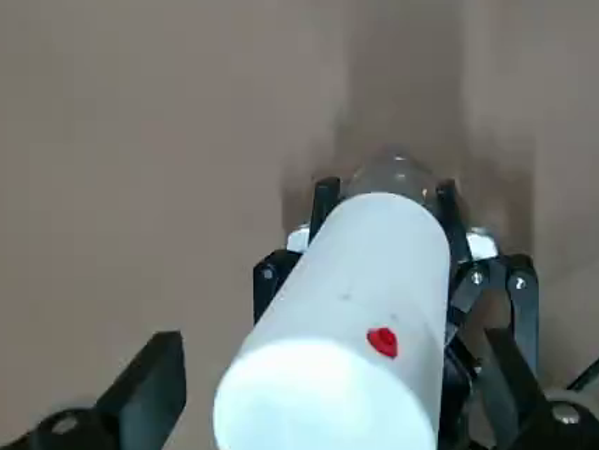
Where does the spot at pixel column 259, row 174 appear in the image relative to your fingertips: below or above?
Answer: above
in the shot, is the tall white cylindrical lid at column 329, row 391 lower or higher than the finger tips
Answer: lower
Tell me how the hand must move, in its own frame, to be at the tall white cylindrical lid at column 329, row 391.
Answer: 0.1 cm left, then 0.3 cm down, then 2.3 cm back
